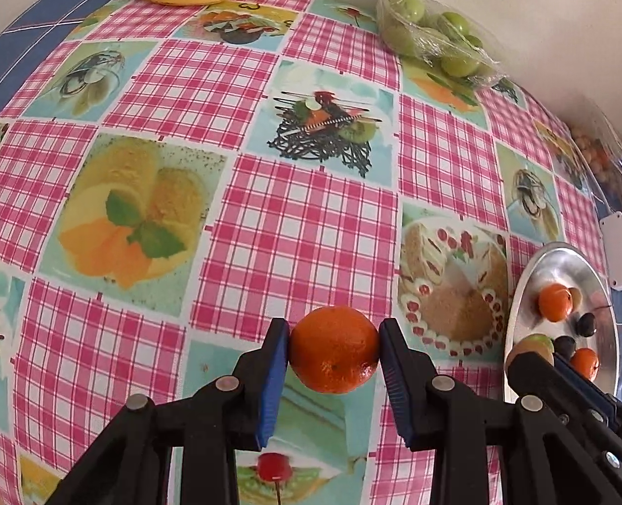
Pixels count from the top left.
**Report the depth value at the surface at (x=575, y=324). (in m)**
0.233 m, roughly.

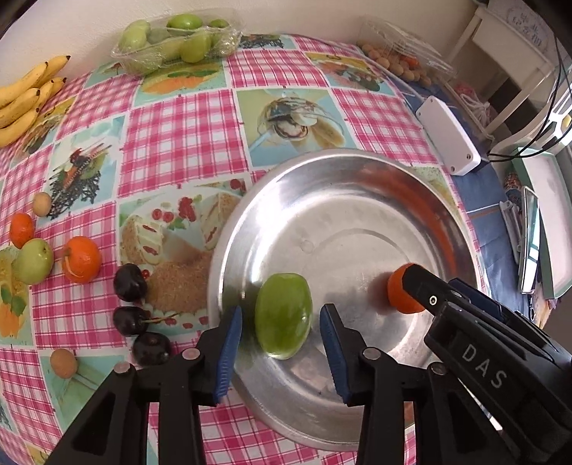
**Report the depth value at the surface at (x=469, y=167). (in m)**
0.233 m, roughly.

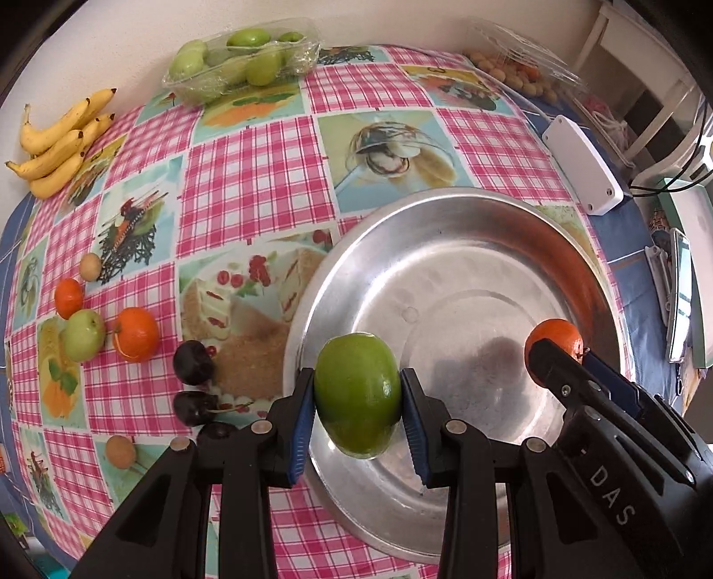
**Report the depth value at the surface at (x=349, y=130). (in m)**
0.204 m, roughly.

